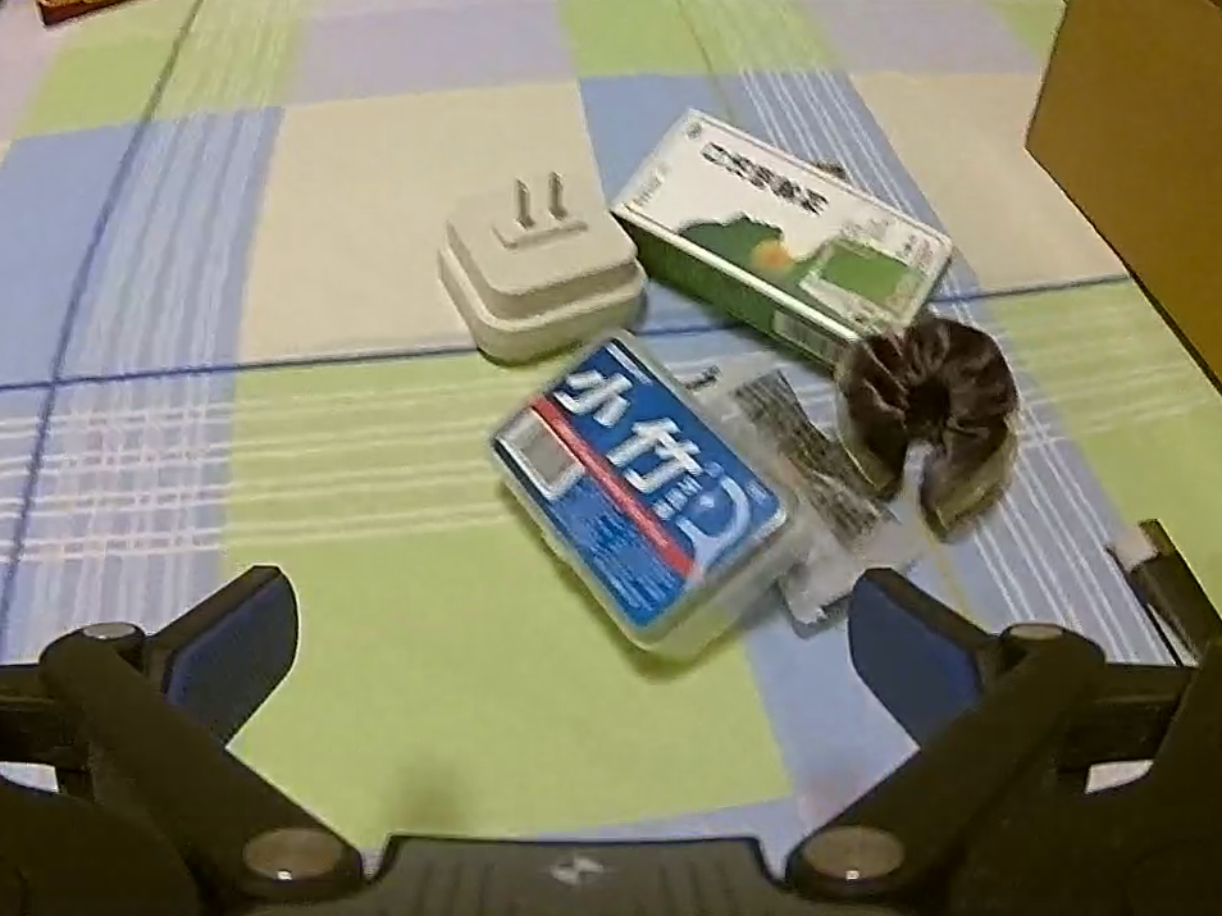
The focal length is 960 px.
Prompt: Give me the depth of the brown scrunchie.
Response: 0.28 metres

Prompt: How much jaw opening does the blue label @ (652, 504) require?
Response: 0.05 metres

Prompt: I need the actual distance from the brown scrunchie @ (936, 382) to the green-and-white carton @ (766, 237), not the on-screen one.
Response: 0.08 metres

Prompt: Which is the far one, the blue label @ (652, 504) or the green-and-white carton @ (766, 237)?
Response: the green-and-white carton

